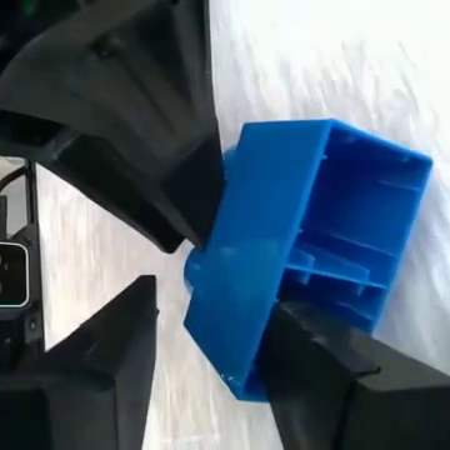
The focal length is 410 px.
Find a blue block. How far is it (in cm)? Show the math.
Position in the image: (326, 185)
Opposite edges: (213, 231), (385, 296)
Size in pixels = sqrt((385 - 213)^2 + (296 - 231)^2) = 184 px
True size: about 4.6 cm
Depth = focal length * true size / size in pixels = 410 * 4.6 / 184 = 10.2 cm
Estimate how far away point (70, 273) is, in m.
0.248
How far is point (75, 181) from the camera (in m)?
0.129
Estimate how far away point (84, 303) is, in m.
0.232
